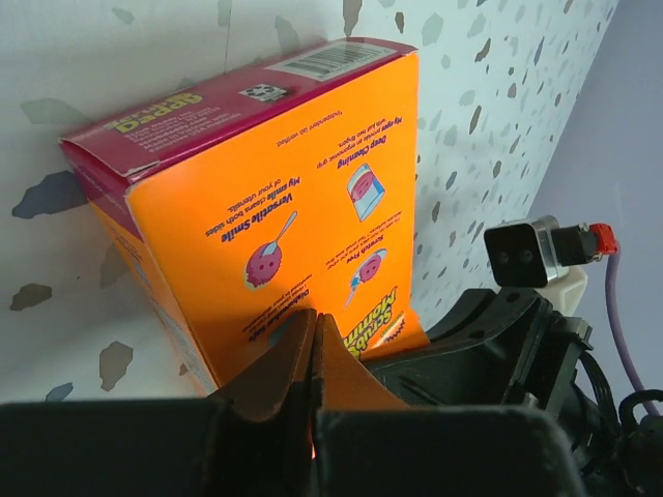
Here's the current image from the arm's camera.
**How far does the camera sit from the surface at (577,81), in millimetres?**
From the viewpoint of this photo, the surface at (577,81) is 460 mm away.

**Give me the depth of the surface at (528,139). (Unit: millimetres)**
From the lens, the surface at (528,139) is about 411 mm away.

**Could you check if the surface at (376,172) is closer to the camera than 80 mm? (Y/N)**
N

**The surface at (24,33) is it farther from camera than the surface at (53,345)? (Y/N)**
N

**What's the camera depth reading for the surface at (249,359), in millimetres?**
In camera coordinates, the surface at (249,359) has a depth of 131 mm.

**Tell me how far it is between the surface at (53,345) and the surface at (24,33). (Unit: millimetres)**
From the surface at (53,345) to the surface at (24,33) it is 86 mm.

